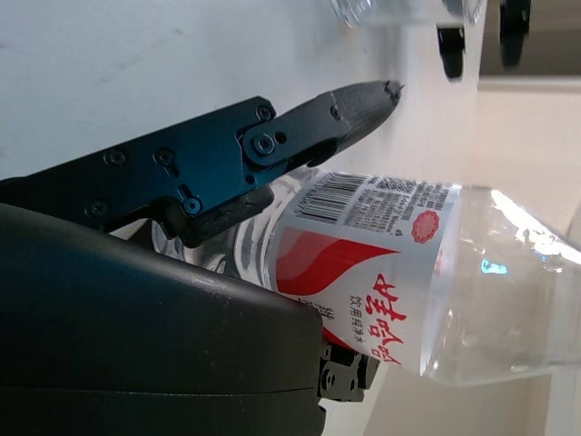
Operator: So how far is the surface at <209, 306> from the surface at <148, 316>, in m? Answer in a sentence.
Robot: Going straight from the surface at <209, 306> to the surface at <148, 316> covers 0.010 m.
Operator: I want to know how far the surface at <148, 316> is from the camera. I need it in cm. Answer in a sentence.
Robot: Seen from the camera, the surface at <148, 316> lies at a depth of 5.5 cm.
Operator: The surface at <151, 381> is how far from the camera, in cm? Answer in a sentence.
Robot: The z-distance from the camera to the surface at <151, 381> is 5.6 cm.
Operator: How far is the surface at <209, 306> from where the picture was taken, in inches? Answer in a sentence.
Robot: The surface at <209, 306> appears at a camera distance of 2.5 in.
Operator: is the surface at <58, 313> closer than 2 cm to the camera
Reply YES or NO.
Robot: NO
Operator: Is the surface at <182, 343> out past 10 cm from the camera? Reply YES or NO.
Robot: NO
